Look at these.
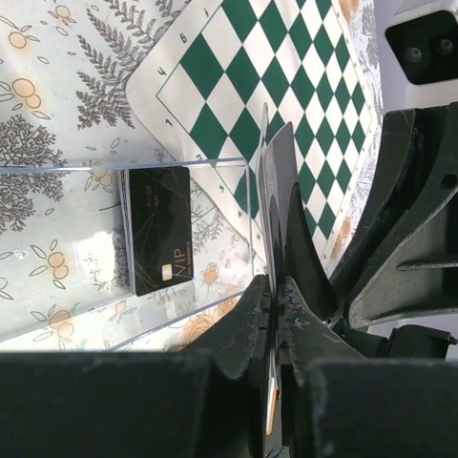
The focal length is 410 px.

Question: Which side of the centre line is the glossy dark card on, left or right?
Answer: left

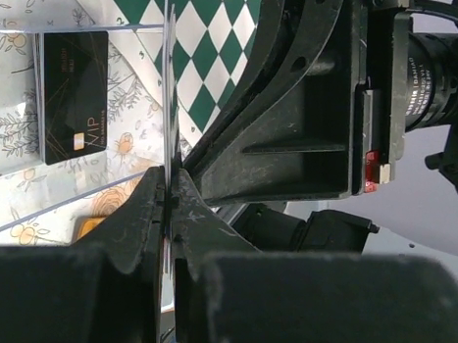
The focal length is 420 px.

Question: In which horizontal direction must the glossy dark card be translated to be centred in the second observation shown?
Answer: right

